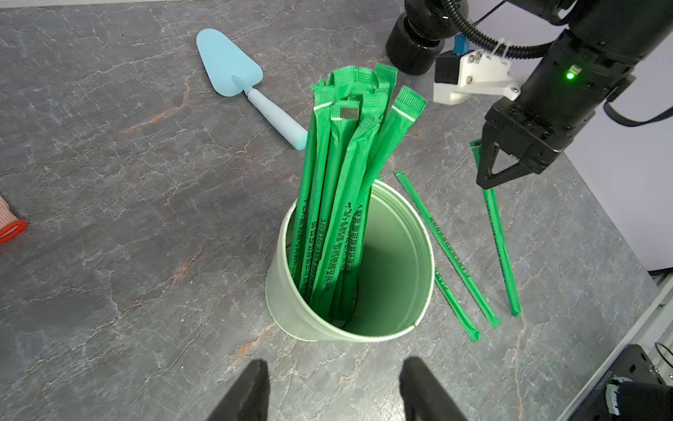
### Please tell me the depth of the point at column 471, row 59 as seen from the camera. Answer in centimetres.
about 25.8cm

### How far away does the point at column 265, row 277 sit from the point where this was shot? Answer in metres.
about 0.305m

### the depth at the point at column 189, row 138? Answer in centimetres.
about 33.7cm

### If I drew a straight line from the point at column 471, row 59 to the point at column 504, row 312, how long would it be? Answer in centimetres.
about 30.5cm

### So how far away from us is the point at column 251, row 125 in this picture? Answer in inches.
about 14.6in

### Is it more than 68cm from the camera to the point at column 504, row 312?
no

